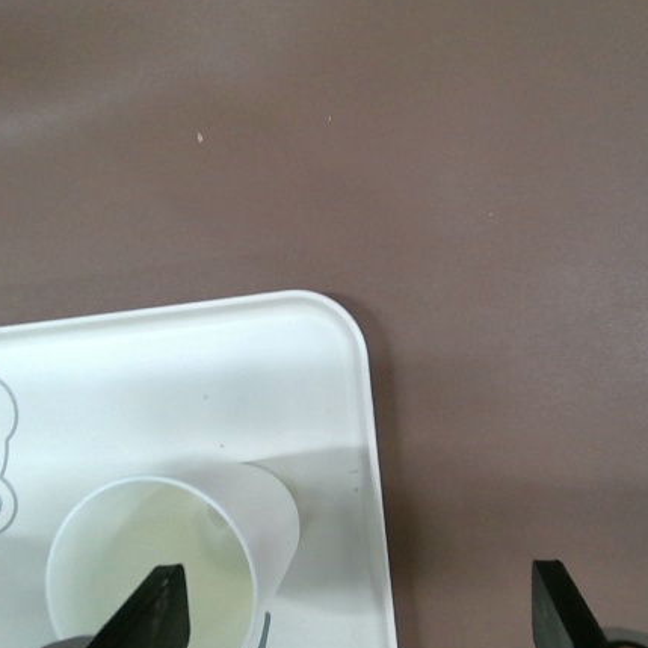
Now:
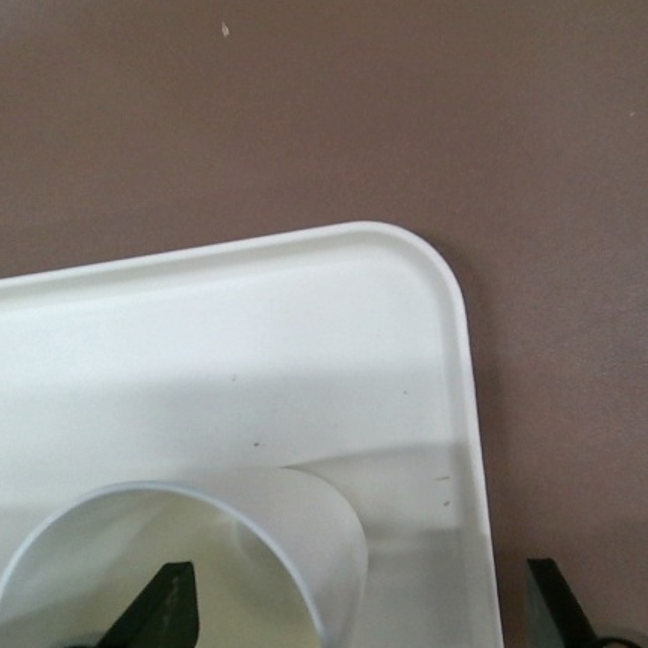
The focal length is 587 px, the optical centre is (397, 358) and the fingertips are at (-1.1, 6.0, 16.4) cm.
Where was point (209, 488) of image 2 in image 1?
[188, 480]
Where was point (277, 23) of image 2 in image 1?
[238, 134]
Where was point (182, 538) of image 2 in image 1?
[168, 513]
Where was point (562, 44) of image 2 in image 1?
[446, 161]
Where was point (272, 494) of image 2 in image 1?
[232, 484]
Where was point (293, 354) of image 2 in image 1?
[249, 381]
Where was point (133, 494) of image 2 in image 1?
[134, 484]
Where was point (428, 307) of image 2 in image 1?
[343, 351]
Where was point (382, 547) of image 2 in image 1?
[310, 520]
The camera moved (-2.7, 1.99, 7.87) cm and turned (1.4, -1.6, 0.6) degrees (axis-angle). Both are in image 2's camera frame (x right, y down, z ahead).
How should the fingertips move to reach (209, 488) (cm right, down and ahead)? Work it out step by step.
Match in image 1: (188, 480)
Lens distortion: small
Corrected for the turn = (188, 480) rotated by (-1.4, 1.6, -0.6) degrees = (207, 496)
Disparity in y = 496 − 488 = 8 px, too small to triangulate
Estimated depth ≈ 15.5 cm
Right of the camera = (x − centre x) × depth / focal length = (209 − 397) × 15.5 / 587 = -5.0 cm
Down from the camera = (y − centre y) × depth / focal length = (488 − 358) × 15.5 / 587 = 3.4 cm
Offset = (right, down, depth) − fingertips = (-5.0, 3.4, 15.5) − (-1.1, 6.0, 16.4) = (-3.9, -2.6, -0.9) cm
Between the fingers? no
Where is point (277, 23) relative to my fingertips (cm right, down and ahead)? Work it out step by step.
Match in image 1: (238, 134)
Lens distortion: small
Corrected for the turn = (238, 134) rotated by (-1.4, 1.6, -0.6) degrees = (255, 153)
Disparity in y = 153 − 23 = 130 px
Pixels from centre = 153 − 358 = -205 px
Depth = (focal length × move down − pixels from centre × move ahead) / disparity = (587 × 1.99 − (-205) × 7.87) / 130 = (1168.13 − (-1613.35)) / 130 = 2781.48 / 130 = 21.4 cm
Right of the camera ≈ -4.5 cm
Down from the camera ≈ -12.4 cm
Offset = (right, down, depth) − fingertips = (-4.5, -12.4, 21.4) − (-1.1, 6.0, 16.4) = (-3.4, -18.4, 5.0) cm
Between the fingers? no
